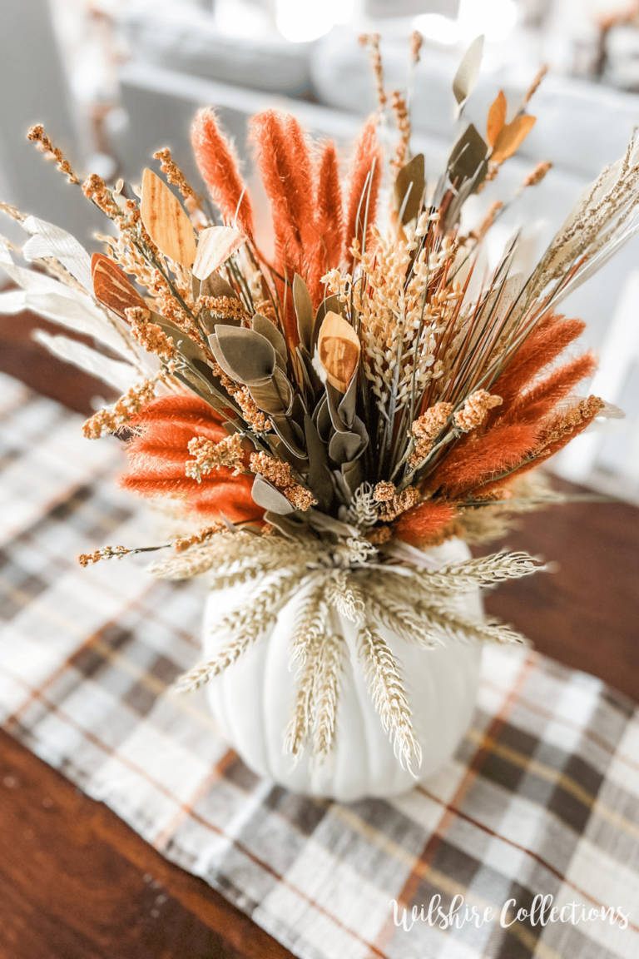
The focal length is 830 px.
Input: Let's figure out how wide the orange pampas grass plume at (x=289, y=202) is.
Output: 0.028 metres
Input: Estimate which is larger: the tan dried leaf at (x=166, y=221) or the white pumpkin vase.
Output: the white pumpkin vase
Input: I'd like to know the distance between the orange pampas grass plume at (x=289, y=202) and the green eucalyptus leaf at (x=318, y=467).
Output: 0.183 metres
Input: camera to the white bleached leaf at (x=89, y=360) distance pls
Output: 0.643 metres
